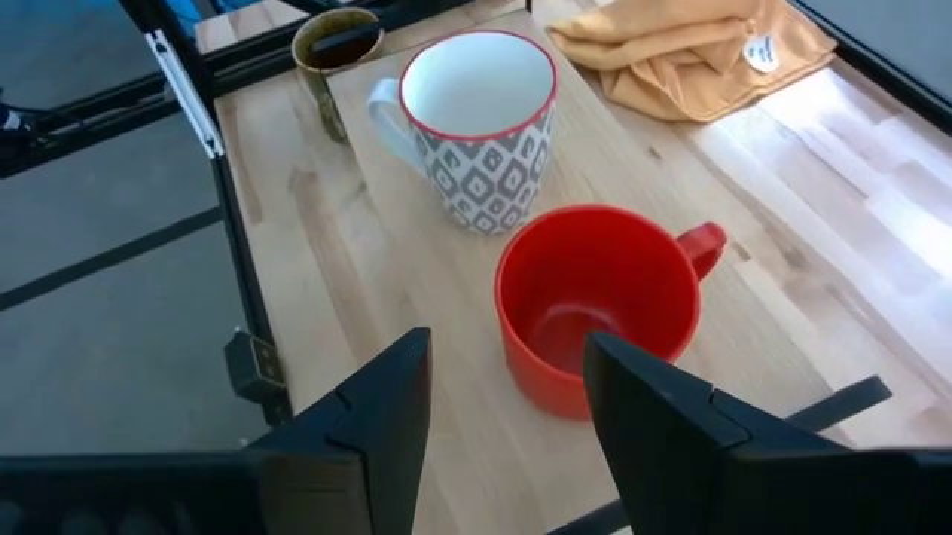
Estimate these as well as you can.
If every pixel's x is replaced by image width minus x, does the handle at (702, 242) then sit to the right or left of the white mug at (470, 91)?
left
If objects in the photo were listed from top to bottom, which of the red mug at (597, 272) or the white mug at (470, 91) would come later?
the red mug
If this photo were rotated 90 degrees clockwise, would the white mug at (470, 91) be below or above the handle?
above
